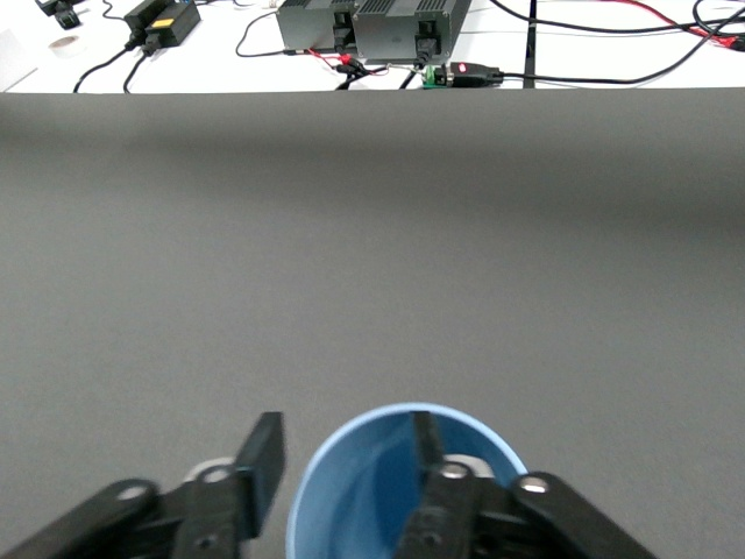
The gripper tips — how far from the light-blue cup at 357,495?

about 0.026 m

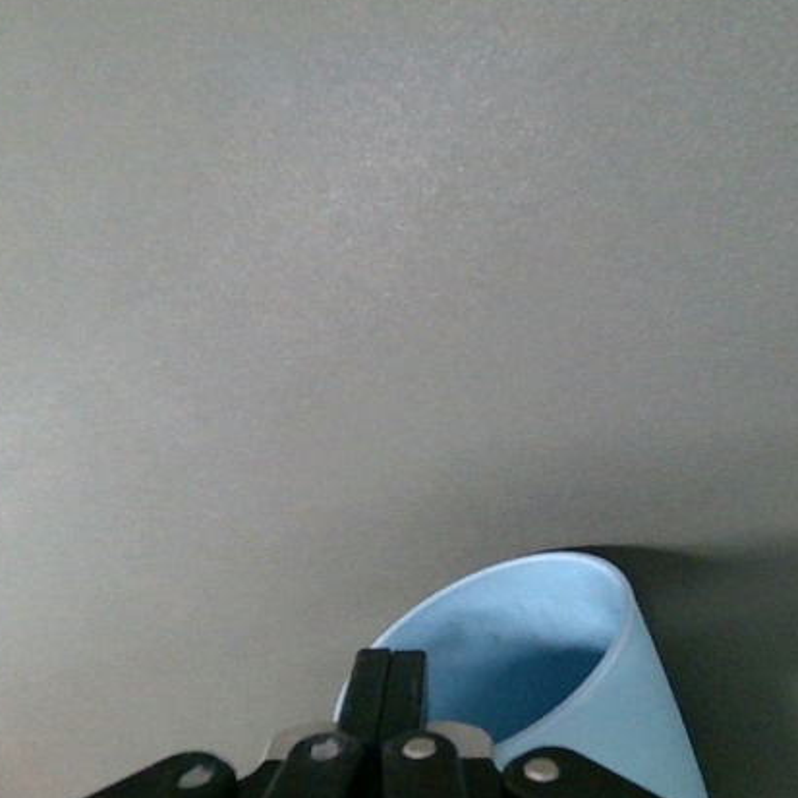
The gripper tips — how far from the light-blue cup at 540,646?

about 0.060 m

